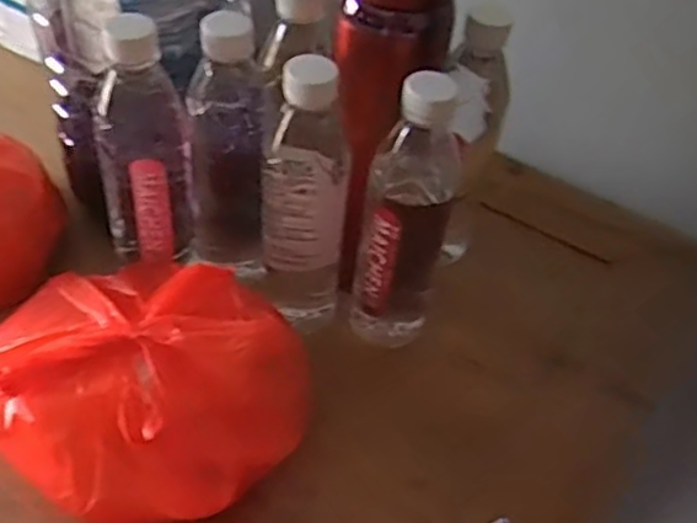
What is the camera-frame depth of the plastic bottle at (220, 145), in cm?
54.0
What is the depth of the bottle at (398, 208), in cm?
53.8
